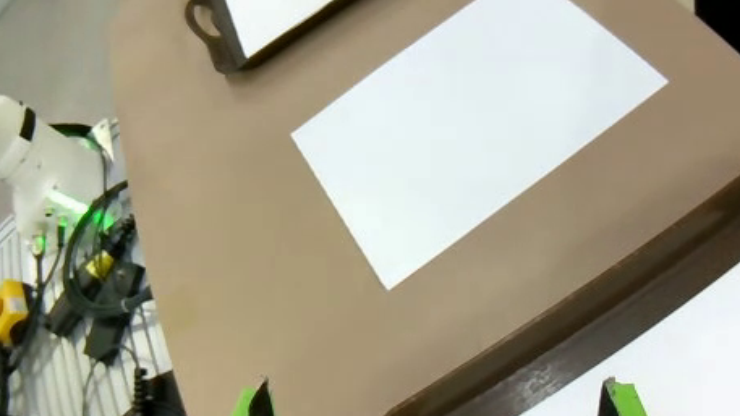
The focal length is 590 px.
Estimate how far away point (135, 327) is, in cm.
71.6
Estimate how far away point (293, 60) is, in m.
0.625
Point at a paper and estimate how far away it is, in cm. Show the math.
Position in the image: (518, 81)
Edge pixels: (339, 212), (597, 22)
Size in pixels = √((597 - 339)² + (212 - 22)²) = 320 px
True size ≈ 30.2 cm
Depth = focal length × true size / size in pixels = 590 × 30.2 / 320 = 55.7 cm
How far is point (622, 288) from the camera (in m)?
0.402
